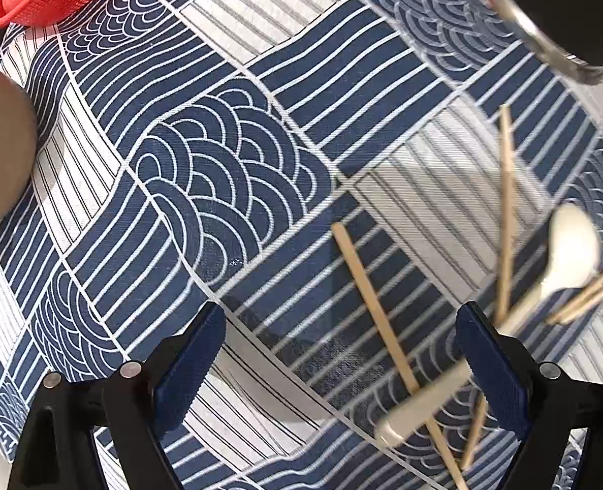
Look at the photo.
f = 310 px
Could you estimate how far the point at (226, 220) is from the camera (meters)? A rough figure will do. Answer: Roughly 0.13 meters.
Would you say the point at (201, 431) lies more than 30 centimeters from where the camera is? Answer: nope
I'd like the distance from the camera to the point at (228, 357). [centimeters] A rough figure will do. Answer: It's roughly 13 centimeters from the lens.
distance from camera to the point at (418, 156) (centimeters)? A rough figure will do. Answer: I'd estimate 12 centimeters.
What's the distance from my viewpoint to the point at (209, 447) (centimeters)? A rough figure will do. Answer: The depth is 13 centimeters.
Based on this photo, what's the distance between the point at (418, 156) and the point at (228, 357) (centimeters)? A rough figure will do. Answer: About 12 centimeters.
